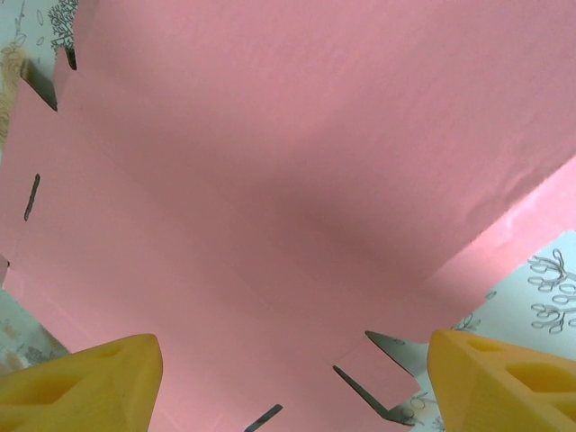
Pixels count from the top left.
- I want to know how far pixel (398,321) is from the camera. A rough figure will do. Tell me briefly.
- 165 mm, roughly.
- I want to know how far the pink sheet at (288,180) is from the camera. A rough figure will do. Tell me briefly.
- 165 mm, roughly.
- I want to know how far pixel (390,97) is from the camera. A rough figure will do. Tell me briefly.
- 136 mm, roughly.
- I want to know how far pixel (84,229) is from the camera. A rough figure will do. Tell me briefly.
- 224 mm, roughly.
- I want to know how far pixel (272,202) is from the camera. A rough figure will do. Tell me briefly.
- 172 mm, roughly.
